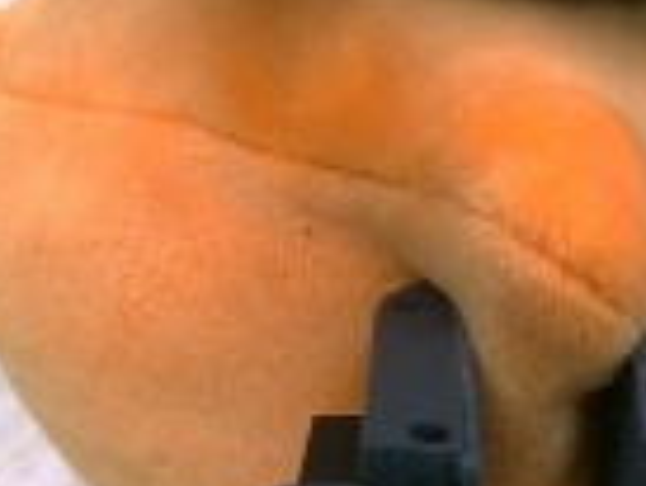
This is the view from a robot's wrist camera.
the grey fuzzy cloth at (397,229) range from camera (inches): Not in the image
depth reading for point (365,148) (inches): 4.0
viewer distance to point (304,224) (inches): 4.2
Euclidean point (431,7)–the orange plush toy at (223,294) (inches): 1.6
